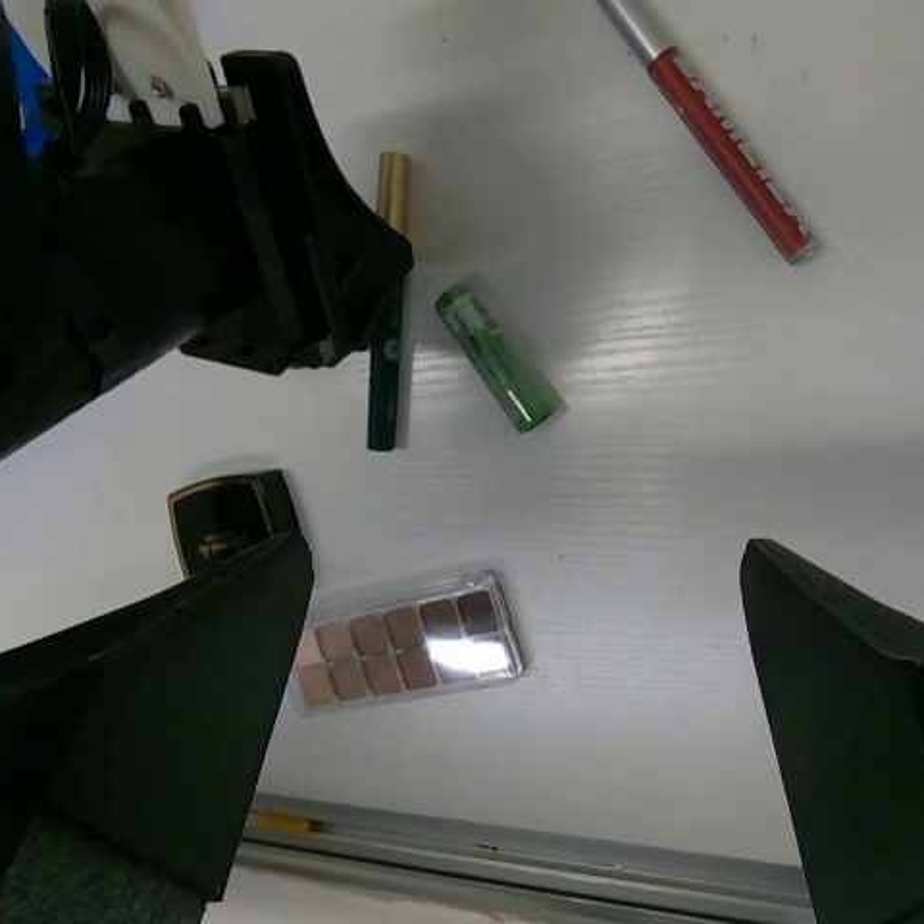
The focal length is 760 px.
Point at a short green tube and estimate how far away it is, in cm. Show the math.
Location: (499, 359)
Edges: (448, 288), (543, 421)
Size in the image = √((543 − 448)² + (421 − 288)²) = 163 px
Actual size ≈ 7.1 cm
Distance from the camera = focal length × actual size / size in the image = 760 × 7.1 / 163 = 33.1 cm
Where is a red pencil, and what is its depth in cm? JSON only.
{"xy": [728, 156], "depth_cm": 27.6}
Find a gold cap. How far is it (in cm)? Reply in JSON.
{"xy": [393, 189], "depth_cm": 32.7}
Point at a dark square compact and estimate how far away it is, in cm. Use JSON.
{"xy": [230, 516], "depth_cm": 37.1}
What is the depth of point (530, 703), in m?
0.349
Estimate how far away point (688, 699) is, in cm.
32.2
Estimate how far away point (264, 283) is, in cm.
23.6
